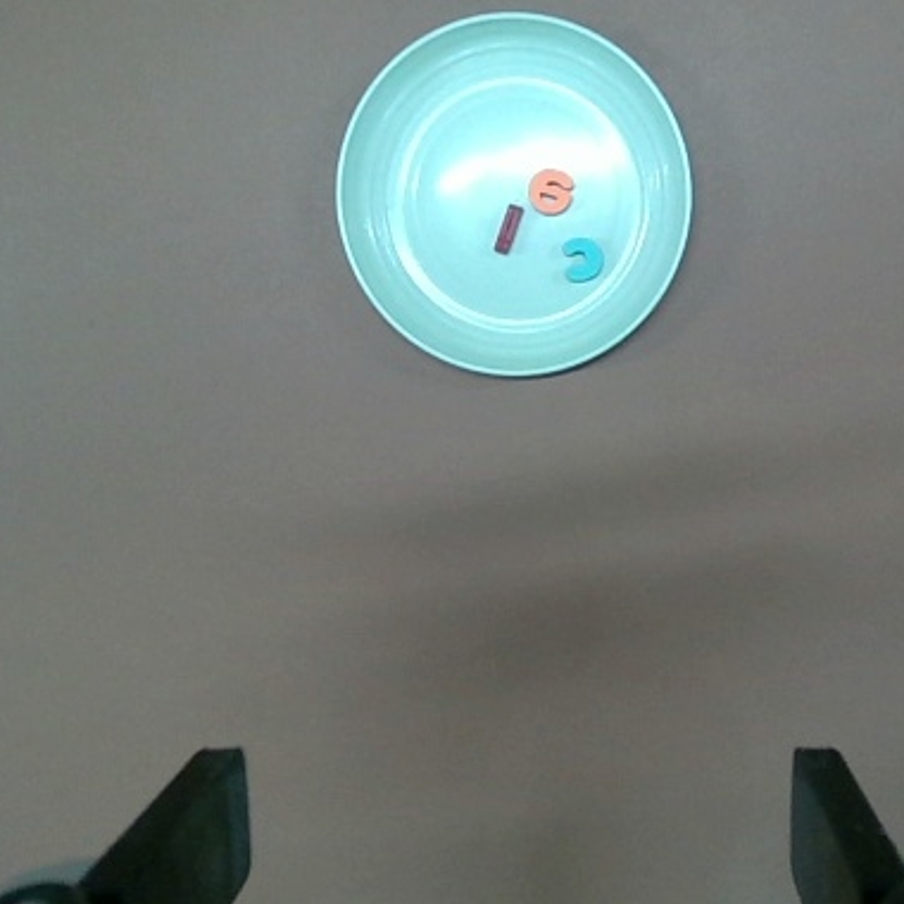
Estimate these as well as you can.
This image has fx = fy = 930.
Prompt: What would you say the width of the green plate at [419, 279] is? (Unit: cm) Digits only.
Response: 19.7

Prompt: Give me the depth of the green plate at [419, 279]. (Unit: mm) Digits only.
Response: 532

